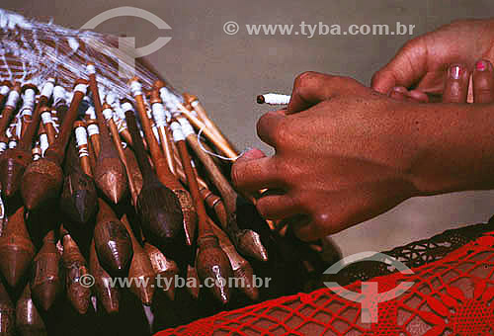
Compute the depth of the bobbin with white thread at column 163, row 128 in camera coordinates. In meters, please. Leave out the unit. 0.473
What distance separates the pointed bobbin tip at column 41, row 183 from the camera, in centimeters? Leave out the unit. 37.4
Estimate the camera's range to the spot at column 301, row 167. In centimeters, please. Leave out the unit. 35.6
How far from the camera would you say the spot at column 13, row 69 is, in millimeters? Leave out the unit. 551
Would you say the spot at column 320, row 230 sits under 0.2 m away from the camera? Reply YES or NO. NO
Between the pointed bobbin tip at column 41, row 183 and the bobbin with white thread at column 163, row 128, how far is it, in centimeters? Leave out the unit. 12.0
